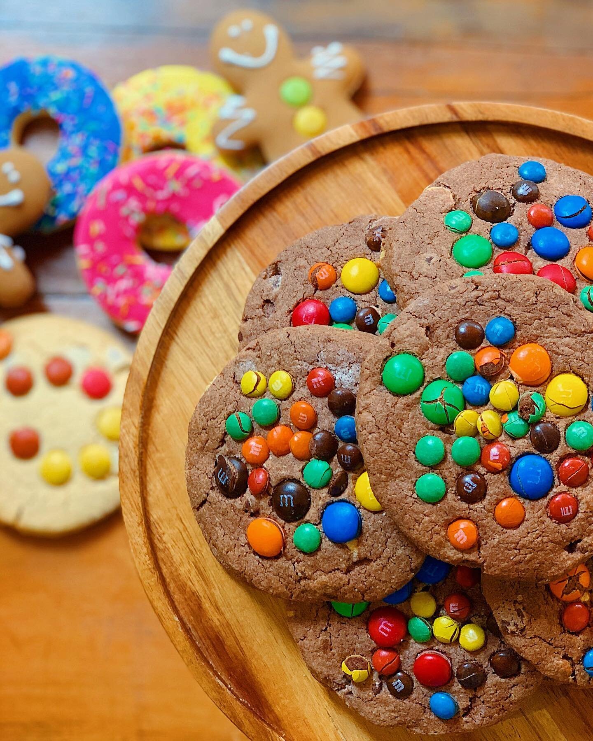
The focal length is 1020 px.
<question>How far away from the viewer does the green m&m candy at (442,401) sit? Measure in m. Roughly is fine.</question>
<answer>~0.29 m</answer>
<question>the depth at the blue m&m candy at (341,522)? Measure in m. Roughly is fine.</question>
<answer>~0.31 m</answer>
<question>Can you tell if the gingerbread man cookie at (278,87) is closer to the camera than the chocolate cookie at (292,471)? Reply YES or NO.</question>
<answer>NO</answer>
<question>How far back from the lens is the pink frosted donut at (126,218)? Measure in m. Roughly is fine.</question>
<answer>~0.44 m</answer>
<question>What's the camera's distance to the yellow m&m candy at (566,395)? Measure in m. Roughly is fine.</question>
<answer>~0.29 m</answer>
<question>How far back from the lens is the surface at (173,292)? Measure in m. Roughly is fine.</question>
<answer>~0.36 m</answer>
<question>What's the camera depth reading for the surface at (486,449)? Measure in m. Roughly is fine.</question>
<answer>~0.29 m</answer>
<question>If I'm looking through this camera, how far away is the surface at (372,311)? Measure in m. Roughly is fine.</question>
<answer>~0.33 m</answer>
